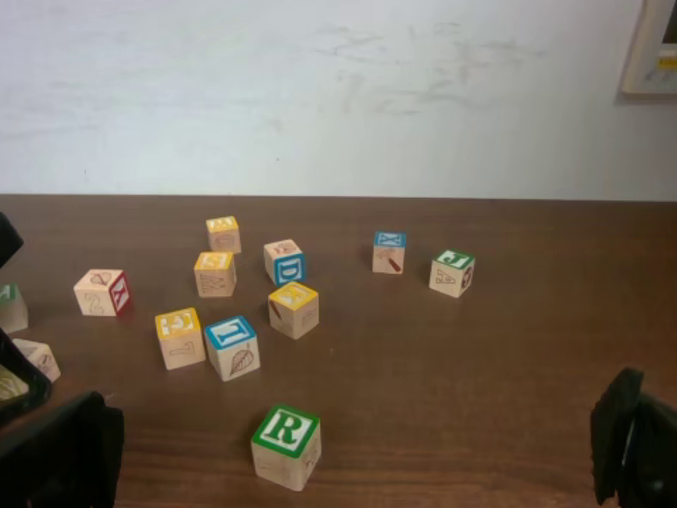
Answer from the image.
If someone slid the block at (287, 442) over to the cube at (292, 302), would it travel up or down in the frame?

Up.

Does the width of the block at (287, 442) exceed 2 centimeters? Write 1 for yes and 0 for no.

1

Is the cube at (292, 302) narrow enough for gripper fingers that max out at 2.2 centimeters? Write 1 for yes and 0 for no.

0

